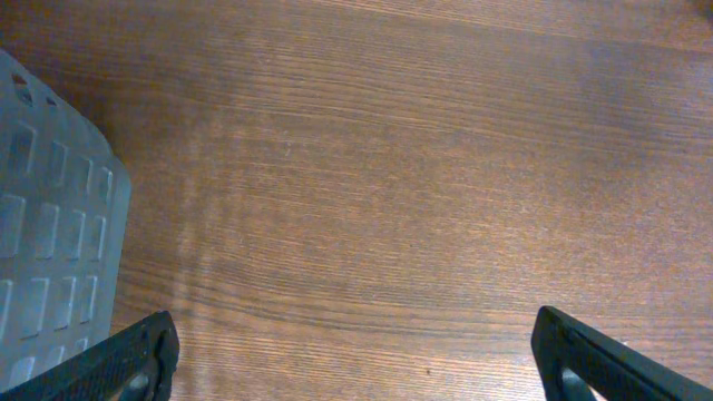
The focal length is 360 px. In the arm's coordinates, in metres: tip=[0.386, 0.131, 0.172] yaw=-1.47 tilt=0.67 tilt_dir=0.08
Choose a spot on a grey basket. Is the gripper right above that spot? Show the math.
Grey basket: at (65, 185)
Where the gripper would land: (351, 296)
Offset right in the picture ≈ -0.162 m
Offset up in the picture ≈ 0.062 m
Picture right, in the arm's axes = (cos(yaw), sin(yaw)) = (cos(-1.47), sin(-1.47)) = (0.101, -0.995)
Picture up, in the arm's axes = (-sin(yaw), cos(yaw)) = (0.995, 0.101)
Move = offset right × picture right + offset up × picture up = -0.162 × (0.101, -0.995) + 0.062 × (0.995, 0.101) = (0.045, 0.167) m
New position = tip + move = (0.386, 0.131) + (0.045, 0.167) = (0.431, 0.298) m
Length of the move = √(0.045² + 0.167²) = 0.173 m
Lined up (within 0.02 m)? 0.173 ≥ 0.02, so no
